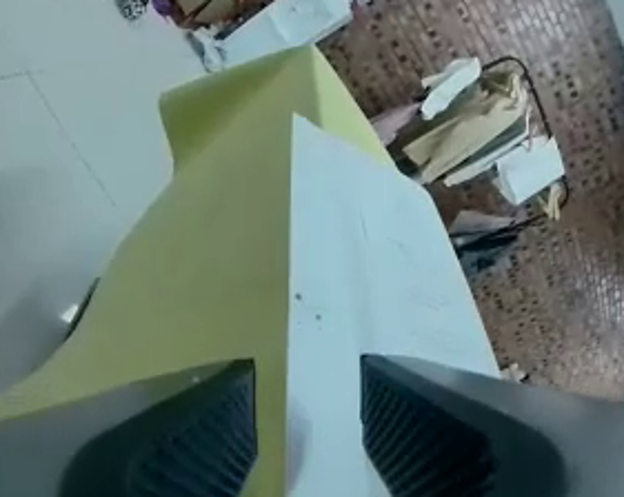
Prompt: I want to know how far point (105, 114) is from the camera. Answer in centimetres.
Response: 92.6 centimetres

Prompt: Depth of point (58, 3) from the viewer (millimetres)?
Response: 834 millimetres

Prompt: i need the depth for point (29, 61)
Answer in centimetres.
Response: 70.9 centimetres

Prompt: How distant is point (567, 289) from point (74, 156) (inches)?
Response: 137.2 inches

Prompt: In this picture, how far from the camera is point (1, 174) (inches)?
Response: 23.2 inches

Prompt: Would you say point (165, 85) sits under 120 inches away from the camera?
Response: yes

